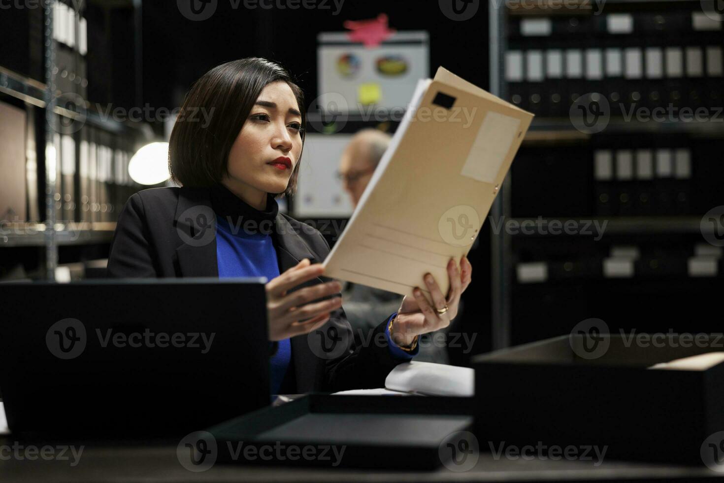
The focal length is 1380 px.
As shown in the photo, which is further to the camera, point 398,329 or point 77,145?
point 77,145

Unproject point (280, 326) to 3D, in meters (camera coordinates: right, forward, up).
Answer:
(-0.11, 1.83, -0.11)

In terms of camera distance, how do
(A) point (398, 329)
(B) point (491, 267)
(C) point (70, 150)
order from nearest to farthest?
(A) point (398, 329) → (C) point (70, 150) → (B) point (491, 267)

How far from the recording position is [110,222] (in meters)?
6.17

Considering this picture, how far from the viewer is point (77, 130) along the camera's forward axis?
5.40 metres

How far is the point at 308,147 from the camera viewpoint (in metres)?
6.73

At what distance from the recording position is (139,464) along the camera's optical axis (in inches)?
57.9

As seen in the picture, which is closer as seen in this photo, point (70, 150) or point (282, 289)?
point (282, 289)

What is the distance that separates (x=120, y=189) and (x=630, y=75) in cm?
237

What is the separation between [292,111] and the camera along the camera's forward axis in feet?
9.55

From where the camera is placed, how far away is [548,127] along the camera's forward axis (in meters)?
6.27

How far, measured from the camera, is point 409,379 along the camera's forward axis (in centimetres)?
208

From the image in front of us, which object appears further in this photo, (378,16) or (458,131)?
(378,16)

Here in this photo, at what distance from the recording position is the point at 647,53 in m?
6.19

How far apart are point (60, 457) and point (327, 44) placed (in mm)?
5571

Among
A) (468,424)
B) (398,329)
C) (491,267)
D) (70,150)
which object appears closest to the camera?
(468,424)

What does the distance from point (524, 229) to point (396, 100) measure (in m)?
1.05

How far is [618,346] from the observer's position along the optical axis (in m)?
2.00

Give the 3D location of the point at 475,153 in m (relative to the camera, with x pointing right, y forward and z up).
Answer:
(0.16, 1.91, 0.12)

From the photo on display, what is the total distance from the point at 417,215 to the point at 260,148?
0.96 m

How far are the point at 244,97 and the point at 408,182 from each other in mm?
1075

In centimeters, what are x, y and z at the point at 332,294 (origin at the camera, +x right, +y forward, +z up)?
(-4, 185, -7)

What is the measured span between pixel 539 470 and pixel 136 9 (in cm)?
580
